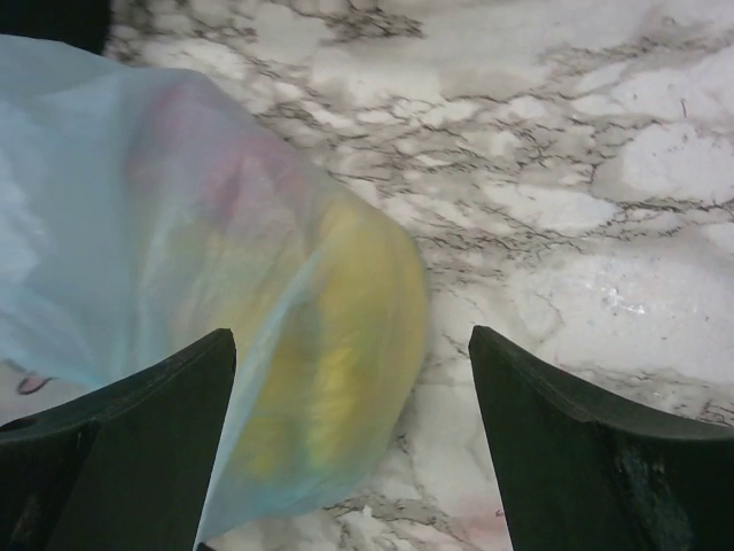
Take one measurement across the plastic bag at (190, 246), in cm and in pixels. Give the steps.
True span ~ 15.0 cm
Endpoints: (84, 386), (275, 136)
Span in the image = sqrt((275 - 84)**2 + (386 - 136)**2) = 315 px
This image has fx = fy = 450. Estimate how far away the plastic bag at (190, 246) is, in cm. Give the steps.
Distance from the camera = focal length * true span / span in the image = 450 * 15.0 / 315 = 21.4 cm
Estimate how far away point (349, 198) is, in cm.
24.4
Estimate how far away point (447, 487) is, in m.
0.275
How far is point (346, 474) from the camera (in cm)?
25.0
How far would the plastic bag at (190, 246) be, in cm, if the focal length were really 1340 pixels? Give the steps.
Distance from the camera = focal length * true span / span in the image = 1340 * 15.0 / 315 = 63.8 cm
